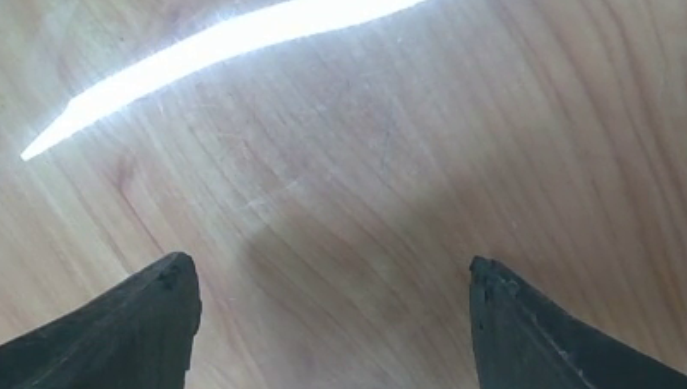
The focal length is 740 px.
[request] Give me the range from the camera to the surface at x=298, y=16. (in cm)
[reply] 15.6 cm.
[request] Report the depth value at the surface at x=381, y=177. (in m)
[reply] 0.155 m.
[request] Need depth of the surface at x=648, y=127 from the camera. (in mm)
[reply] 138 mm.
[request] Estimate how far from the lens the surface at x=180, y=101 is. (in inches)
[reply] 6.5 in.
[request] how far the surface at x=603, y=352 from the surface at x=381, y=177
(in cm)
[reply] 7.1 cm.
